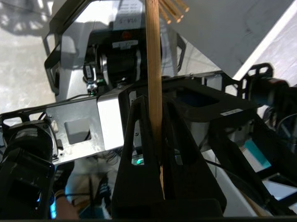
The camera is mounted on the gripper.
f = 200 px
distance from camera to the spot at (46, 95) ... 1018 millimeters
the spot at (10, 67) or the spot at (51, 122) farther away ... the spot at (10, 67)
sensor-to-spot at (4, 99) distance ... 941 millimeters
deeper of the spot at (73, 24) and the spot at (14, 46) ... the spot at (14, 46)
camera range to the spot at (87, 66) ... 749 millimeters
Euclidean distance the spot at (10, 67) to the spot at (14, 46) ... 98 millimeters
